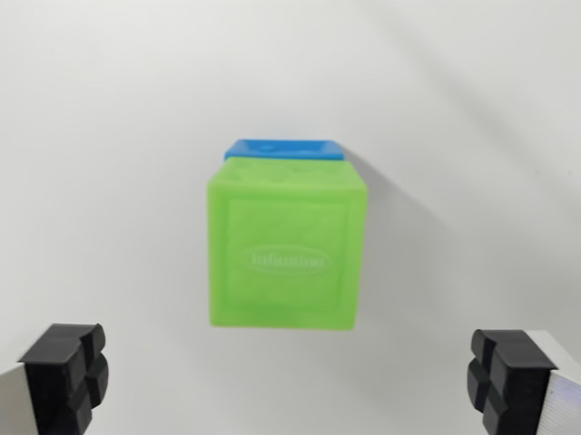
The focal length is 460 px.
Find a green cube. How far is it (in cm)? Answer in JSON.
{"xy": [287, 217], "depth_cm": 15.2}
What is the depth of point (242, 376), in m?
0.288
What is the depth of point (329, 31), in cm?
23.4
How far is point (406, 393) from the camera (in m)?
0.293
